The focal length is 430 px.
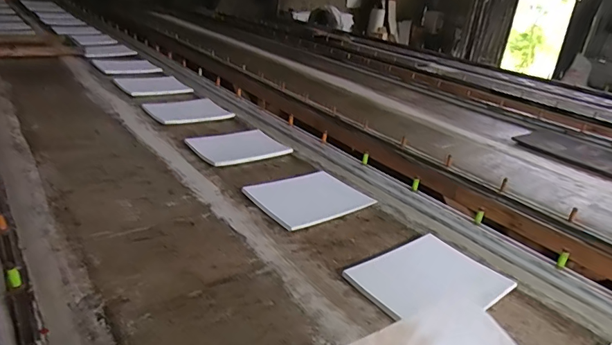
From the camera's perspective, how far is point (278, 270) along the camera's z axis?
82.3cm

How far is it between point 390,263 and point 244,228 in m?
0.327

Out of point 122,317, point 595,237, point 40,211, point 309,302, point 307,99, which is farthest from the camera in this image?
point 307,99

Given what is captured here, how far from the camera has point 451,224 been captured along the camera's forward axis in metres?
1.033

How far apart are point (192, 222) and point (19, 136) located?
716 mm

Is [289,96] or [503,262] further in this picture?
[289,96]

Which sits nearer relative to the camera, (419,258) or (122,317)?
(122,317)

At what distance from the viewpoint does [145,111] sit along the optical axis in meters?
1.635

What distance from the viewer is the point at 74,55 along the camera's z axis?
224.5 cm

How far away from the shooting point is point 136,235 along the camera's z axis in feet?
2.852

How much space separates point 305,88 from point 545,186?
3.975ft

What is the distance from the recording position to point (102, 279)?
0.742m

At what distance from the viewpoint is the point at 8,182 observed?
3.350 ft

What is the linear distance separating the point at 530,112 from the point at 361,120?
1067 mm

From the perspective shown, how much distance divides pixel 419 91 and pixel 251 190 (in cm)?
169.8

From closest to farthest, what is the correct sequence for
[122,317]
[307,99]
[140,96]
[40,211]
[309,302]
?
1. [122,317]
2. [309,302]
3. [40,211]
4. [140,96]
5. [307,99]

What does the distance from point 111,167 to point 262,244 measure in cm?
53.8

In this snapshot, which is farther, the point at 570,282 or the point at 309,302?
the point at 570,282

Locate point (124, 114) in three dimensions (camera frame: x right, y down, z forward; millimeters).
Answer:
(-669, -214, 1573)

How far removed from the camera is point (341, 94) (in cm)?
208.3

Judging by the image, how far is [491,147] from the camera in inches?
68.46

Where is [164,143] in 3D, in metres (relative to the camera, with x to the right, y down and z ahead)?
(-0.454, -0.094, 1.365)

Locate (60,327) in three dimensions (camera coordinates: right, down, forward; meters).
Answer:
(-0.375, 0.236, 0.650)
